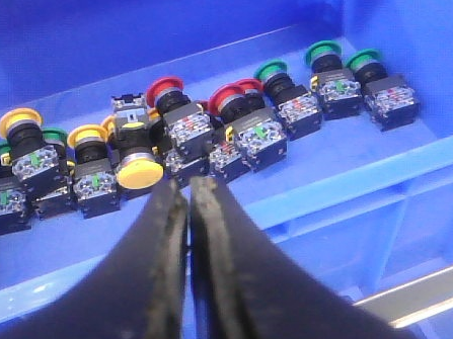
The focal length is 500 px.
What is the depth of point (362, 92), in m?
0.47
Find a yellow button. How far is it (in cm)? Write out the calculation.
Position in the image: (141, 172)
Edge pixels: (118, 174), (162, 174)
Apparent size = 162 - 118 = 44 px
Real size ≈ 3.7 cm
Depth = focal length * real size / apparent size = 500 * 3.7 / 44 = 42.0 cm
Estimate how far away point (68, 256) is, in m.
0.41
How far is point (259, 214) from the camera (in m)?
0.24
